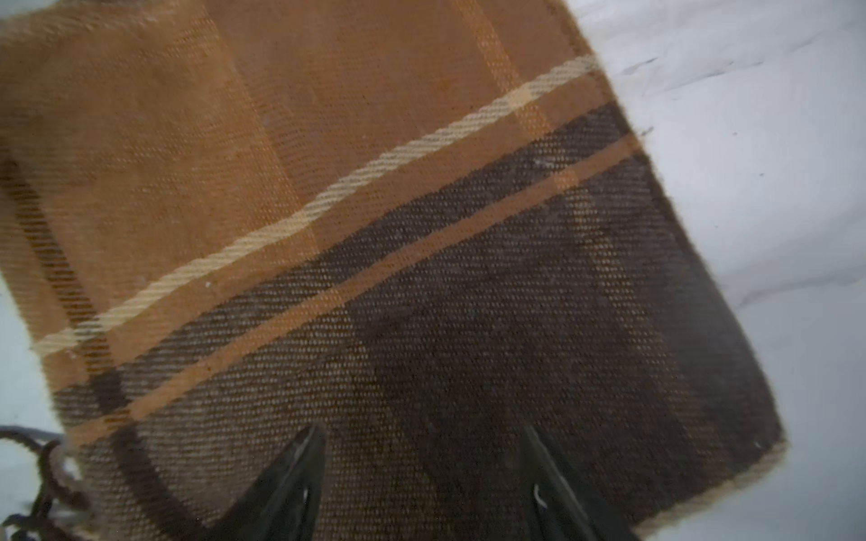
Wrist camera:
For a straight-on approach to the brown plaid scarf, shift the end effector 3.3 cm to the left and 5.3 cm up.
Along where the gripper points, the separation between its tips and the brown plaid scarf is 4.7 cm.
